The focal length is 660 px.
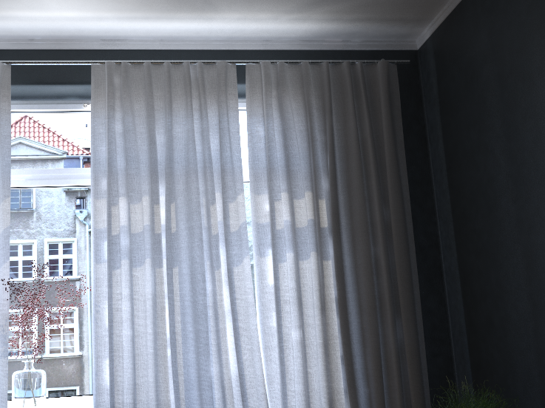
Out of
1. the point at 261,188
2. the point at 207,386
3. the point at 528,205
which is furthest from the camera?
the point at 261,188

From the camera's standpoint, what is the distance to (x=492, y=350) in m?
3.48

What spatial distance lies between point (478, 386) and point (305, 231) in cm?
126

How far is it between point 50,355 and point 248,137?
66.9 inches

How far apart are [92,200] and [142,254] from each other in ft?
1.35

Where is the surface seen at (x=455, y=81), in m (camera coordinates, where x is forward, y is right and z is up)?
(3.82, 1.04, 0.70)

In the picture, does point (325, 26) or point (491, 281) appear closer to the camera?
point (491, 281)

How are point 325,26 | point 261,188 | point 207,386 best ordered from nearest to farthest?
point 207,386
point 261,188
point 325,26

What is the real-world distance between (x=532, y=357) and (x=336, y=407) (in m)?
1.02

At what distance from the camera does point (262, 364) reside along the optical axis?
3.51 m

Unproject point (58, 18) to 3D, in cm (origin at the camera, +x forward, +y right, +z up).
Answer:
(364, -120, 104)

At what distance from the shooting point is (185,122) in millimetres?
3737

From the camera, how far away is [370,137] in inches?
152

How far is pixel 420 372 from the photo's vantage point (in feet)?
11.9

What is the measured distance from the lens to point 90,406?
3664mm

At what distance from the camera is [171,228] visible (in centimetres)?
355

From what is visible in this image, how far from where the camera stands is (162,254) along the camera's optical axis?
352 cm

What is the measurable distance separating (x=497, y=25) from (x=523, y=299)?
1359mm

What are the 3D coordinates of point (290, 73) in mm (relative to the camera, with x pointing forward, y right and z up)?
(3931, 108, 776)

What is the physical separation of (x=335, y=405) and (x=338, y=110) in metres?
1.69

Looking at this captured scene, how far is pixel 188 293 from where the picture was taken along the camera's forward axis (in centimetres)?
354

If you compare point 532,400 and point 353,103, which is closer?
point 532,400
